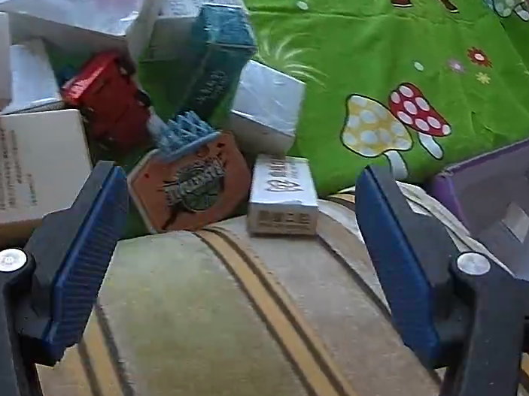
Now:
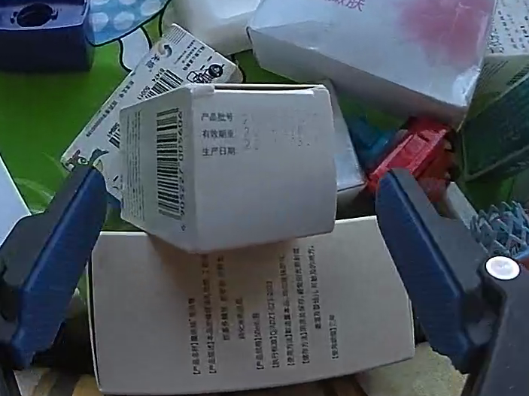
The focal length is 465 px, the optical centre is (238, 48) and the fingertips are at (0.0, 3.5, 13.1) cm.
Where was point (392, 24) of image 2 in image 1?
out of view
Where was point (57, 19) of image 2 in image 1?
out of view
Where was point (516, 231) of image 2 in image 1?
[186, 127]
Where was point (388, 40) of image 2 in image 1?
[73, 0]
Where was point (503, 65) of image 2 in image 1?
[185, 21]
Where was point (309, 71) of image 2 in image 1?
[26, 35]
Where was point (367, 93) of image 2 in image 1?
[67, 45]
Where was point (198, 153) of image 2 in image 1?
out of view
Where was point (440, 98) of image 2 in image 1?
[105, 32]
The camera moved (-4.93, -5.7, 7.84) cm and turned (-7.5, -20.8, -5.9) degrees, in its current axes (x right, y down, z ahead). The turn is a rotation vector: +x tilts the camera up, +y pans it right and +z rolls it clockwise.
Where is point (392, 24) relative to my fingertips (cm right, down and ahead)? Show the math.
In image 1: out of view, so can't triangulate
Depth ≈ 16.4 cm
Right of the camera ≈ 5.6 cm
Down from the camera ≈ -0.9 cm
Offset = (right, down, depth) − fingertips = (5.6, -0.9, 16.4) − (0.0, 3.5, 13.1) = (5.6, -4.4, 3.3) cm
Between the fingers? no
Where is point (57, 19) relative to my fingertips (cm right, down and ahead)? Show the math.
In image 1: out of view, so can't triangulate
Depth ≈ 18.9 cm
Right of the camera ≈ -7.8 cm
Down from the camera ≈ -1.3 cm
Offset = (right, down, depth) − fingertips = (-7.8, -1.3, 18.9) − (0.0, 3.5, 13.1) = (-7.8, -4.8, 5.8) cm
Between the fingers? no
